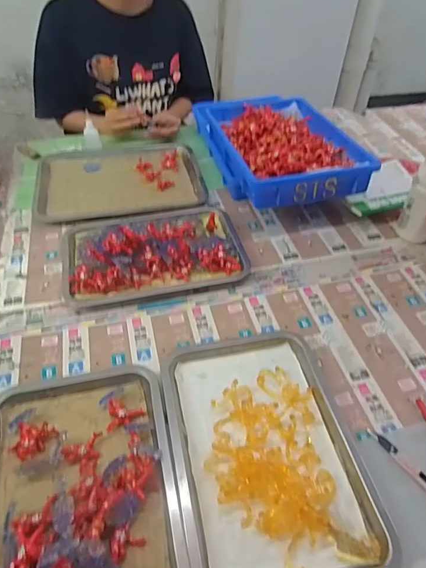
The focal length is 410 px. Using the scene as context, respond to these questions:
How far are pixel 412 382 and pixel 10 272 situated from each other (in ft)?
2.199

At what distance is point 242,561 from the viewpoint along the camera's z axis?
1.380 ft

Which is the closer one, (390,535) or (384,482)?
(390,535)

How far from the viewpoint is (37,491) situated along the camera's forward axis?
48.5 cm

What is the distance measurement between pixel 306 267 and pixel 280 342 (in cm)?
19.0

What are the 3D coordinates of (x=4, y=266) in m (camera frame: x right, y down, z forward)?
(-0.371, -0.032, 0.736)

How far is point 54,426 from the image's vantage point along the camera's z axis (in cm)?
51.2

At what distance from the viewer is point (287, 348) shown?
604mm

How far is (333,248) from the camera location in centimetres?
77.4

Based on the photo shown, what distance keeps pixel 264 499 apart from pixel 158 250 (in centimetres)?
42.1

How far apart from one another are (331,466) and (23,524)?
1.123ft

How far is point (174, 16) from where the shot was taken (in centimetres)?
106.1

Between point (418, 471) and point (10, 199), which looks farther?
point (10, 199)

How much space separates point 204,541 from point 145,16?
3.704 ft

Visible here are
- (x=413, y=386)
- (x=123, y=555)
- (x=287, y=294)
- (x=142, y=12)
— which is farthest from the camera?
(x=142, y=12)

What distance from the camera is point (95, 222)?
0.818 metres

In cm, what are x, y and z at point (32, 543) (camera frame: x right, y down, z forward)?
(-17.2, 24.7, 39.4)

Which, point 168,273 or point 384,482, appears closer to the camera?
point 384,482

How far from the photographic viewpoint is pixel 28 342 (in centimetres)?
61.8

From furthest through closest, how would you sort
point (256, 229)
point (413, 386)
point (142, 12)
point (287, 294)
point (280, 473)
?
point (142, 12), point (256, 229), point (287, 294), point (413, 386), point (280, 473)

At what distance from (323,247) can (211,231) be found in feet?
0.697

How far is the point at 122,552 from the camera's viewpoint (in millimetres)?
417

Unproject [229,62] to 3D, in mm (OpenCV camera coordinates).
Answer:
(82, -1126, 2092)
